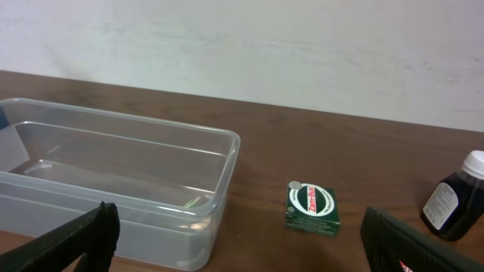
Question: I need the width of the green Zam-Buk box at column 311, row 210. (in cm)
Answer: 6.0 centimetres wide.

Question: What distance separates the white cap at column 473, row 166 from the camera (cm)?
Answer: Around 26.6 centimetres.

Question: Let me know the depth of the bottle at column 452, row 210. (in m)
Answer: About 0.283 metres.

